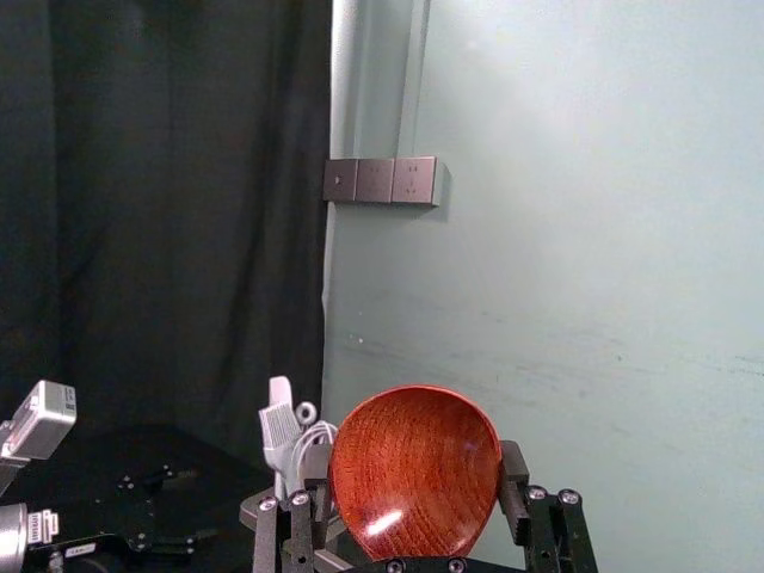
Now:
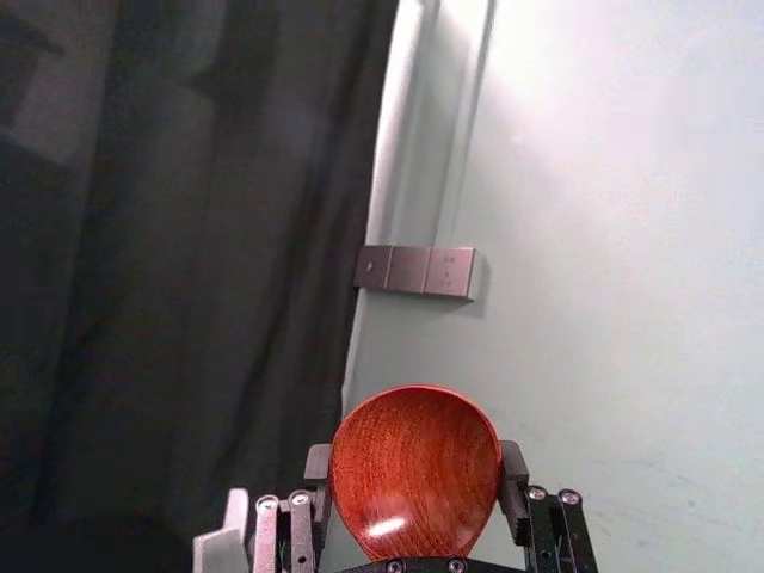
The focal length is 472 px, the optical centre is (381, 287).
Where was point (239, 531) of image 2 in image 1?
[285, 404]
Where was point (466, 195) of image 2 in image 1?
[424, 104]
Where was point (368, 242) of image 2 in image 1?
[332, 157]
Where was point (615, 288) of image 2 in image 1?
[562, 186]
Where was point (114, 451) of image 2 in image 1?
[122, 371]
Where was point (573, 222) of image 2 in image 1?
[525, 127]
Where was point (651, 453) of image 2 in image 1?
[590, 323]
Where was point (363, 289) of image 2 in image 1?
[332, 202]
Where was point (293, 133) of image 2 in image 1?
[247, 47]
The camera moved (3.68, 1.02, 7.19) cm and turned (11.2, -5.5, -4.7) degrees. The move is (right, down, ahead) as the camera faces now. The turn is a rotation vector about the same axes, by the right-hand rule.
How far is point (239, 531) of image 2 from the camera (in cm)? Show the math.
Match in image 1: (285, 404)
Lens distortion: small
Without the rotation = (285, 404) rotated by (-11.2, 5.5, 4.7) degrees = (313, 498)
Parallax in x = 313 - 239 = 74 px
Pixels from centre = 313 - 381 = -68 px
Depth = (focal length * move right - pixels from centre * move ahead) / parallax = (472 * 3.68 - (-68) * 7.19) / 74 = (1736.96 - (-488.92)) / 74 = 2225.88 / 74 = 30.1 cm
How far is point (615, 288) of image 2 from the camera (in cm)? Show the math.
Match in image 1: (562, 186)
Lens distortion: small
Without the rotation = (562, 186) rotated by (-11.2, 5.5, 4.7) degrees = (616, 295)
Parallax in y = 295 - 288 = 7 px, too small to triangulate
Estimated depth ≈ 68.1 cm
